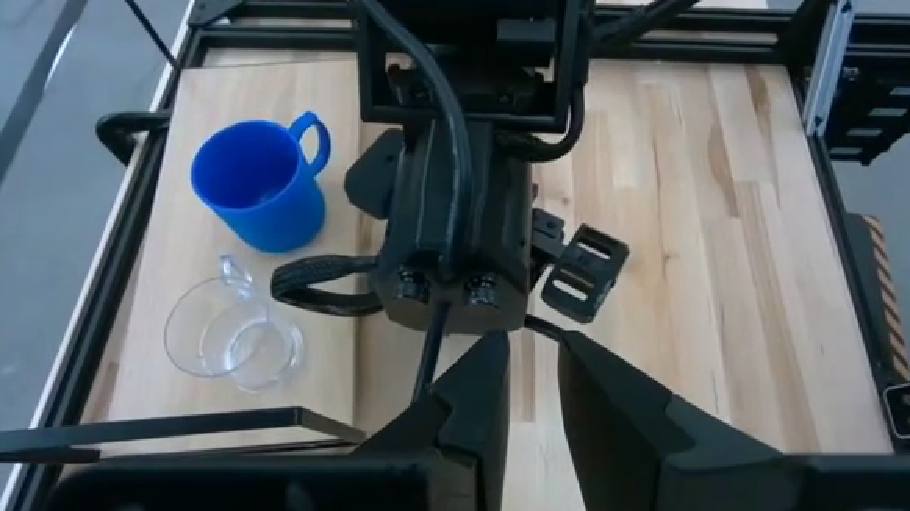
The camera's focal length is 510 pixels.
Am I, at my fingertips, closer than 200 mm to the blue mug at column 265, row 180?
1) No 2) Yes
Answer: 1
